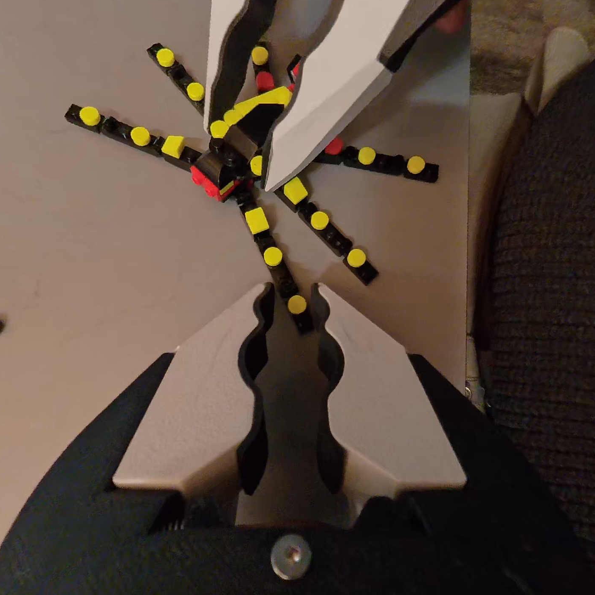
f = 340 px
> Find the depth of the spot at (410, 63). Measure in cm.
19.7 centimetres.
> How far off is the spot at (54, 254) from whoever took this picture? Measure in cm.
15.3 centimetres.
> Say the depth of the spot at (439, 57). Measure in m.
0.199 metres.
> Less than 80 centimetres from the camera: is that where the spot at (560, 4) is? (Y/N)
N.
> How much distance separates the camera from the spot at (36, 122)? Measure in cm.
17.0 centimetres.
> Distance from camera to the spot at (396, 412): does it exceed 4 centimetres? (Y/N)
Y.
